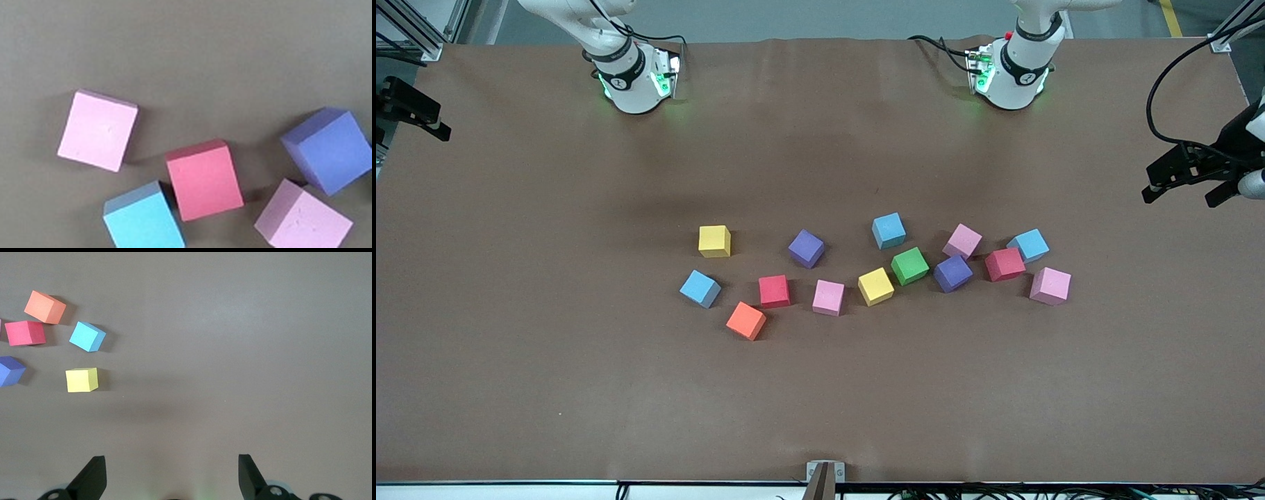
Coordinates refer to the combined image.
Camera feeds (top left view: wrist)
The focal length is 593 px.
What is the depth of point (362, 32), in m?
0.619
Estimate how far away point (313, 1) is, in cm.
61.6
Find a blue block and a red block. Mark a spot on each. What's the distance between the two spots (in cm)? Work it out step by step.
Blue block: at (143, 229), depth: about 55.7 cm
Red block: at (202, 180), depth: about 55.8 cm
Gap across the image: about 7.1 cm
Depth gap = 55.8 - 55.7 = 0.1 cm
Total distance = sqrt(gap across the image^2 + depth gap^2) = sqrt(7.1^2 + 0.1^2) = 7.1 cm
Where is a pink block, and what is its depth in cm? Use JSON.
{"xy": [304, 226], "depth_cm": 56.1}
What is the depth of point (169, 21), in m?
0.611
